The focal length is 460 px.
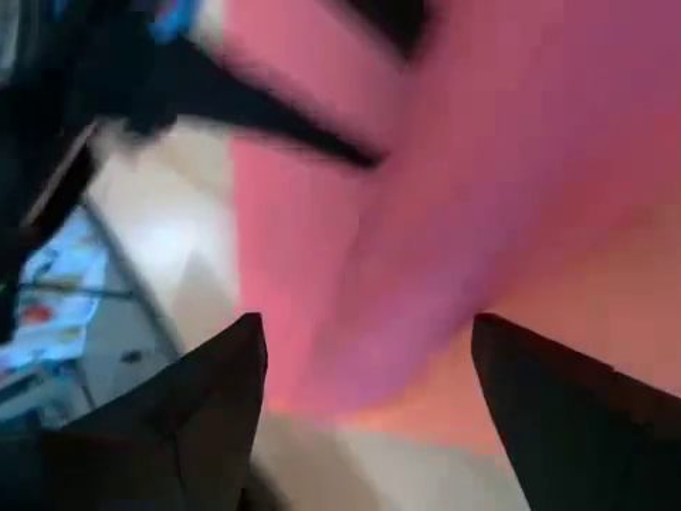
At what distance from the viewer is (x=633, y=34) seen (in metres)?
0.111

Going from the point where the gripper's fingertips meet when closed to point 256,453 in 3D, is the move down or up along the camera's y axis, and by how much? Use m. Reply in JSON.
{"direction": "down", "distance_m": 0.074}

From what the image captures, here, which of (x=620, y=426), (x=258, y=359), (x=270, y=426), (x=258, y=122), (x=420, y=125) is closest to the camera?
(x=620, y=426)

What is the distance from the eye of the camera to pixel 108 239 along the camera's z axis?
0.346 m

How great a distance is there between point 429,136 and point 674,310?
8.3cm

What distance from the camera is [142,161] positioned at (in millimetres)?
306

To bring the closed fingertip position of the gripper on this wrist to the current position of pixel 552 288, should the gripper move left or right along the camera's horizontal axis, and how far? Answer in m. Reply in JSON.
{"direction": "right", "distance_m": 0.048}

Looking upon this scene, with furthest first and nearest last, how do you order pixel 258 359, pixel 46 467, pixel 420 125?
1. pixel 420 125
2. pixel 258 359
3. pixel 46 467

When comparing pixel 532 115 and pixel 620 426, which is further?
pixel 532 115

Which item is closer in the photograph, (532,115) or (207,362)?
(207,362)

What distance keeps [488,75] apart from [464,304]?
6.8 cm

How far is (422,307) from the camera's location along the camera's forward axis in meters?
0.152

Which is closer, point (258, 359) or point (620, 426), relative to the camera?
point (620, 426)

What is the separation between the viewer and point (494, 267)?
0.135 metres

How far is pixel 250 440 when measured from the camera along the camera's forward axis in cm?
8.9

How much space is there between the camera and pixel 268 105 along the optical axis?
121 mm

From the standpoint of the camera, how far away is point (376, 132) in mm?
164

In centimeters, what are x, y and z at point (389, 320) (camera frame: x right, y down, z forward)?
(1.7, 2.3, 16.1)

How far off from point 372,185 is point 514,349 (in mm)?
94

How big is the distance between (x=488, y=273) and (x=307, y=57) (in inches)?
4.63

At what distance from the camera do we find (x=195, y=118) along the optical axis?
114 mm

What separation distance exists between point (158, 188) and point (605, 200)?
25.4 centimetres

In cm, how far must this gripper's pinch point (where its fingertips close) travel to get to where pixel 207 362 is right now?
4.6

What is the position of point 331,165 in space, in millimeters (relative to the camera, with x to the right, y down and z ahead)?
(-4, -36, 182)

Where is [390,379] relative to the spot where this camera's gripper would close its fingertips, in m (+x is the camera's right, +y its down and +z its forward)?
(0.008, 0.024, 0.051)

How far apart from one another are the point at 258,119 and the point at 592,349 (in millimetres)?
104

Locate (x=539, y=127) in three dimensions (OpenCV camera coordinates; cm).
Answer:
(5.4, -3.5, 12.6)
